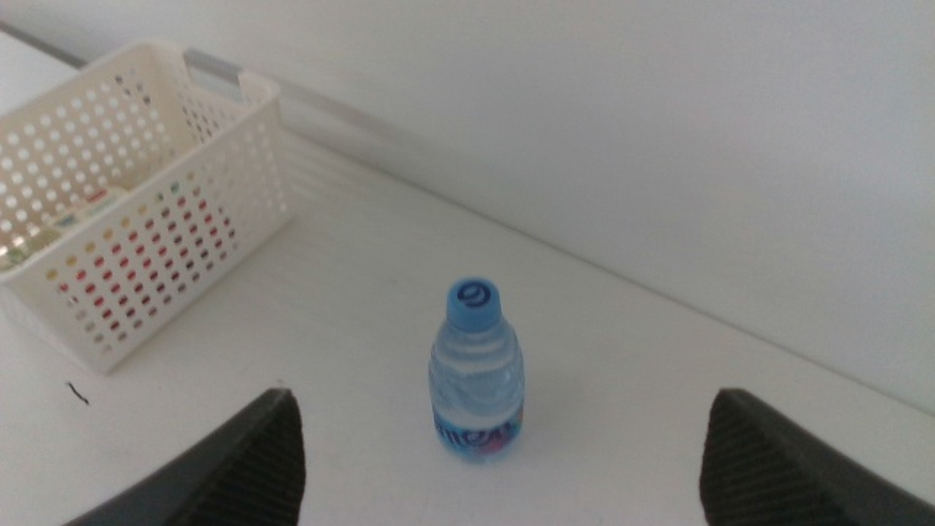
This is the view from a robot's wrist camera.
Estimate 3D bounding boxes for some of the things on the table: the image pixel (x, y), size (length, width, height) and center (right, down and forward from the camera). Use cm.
blue plastic water bottle: [475, 368]; [6.1, 3.3, 16.8]; [0.6, 8.1, 42.9] cm

